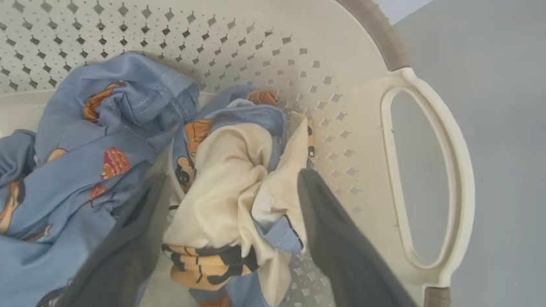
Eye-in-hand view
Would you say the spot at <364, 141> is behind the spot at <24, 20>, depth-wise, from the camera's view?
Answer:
yes
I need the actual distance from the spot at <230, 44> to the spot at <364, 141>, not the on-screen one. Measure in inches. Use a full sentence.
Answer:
The spot at <230, 44> and the spot at <364, 141> are 4.1 inches apart.
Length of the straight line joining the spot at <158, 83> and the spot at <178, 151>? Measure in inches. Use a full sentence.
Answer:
From the spot at <158, 83> to the spot at <178, 151> it is 1.9 inches.
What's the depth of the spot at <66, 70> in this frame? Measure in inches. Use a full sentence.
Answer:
From the viewpoint of this photo, the spot at <66, 70> is 7.7 inches away.
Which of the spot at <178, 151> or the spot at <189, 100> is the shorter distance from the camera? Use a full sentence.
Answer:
For the spot at <178, 151> versus the spot at <189, 100>, closer to the camera is the spot at <178, 151>.
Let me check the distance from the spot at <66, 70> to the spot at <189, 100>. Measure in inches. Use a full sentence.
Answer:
The direct distance between the spot at <66, 70> and the spot at <189, 100> works out to 3.4 inches.
